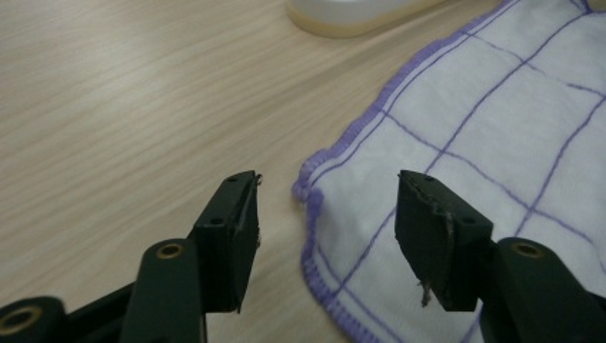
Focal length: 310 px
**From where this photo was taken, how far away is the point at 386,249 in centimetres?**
12.7

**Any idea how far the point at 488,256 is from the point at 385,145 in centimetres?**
9.0

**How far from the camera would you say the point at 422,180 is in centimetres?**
9.3

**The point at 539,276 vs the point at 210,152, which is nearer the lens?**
point at 539,276

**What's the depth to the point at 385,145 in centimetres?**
15.4

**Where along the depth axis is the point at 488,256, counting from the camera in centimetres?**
7.0

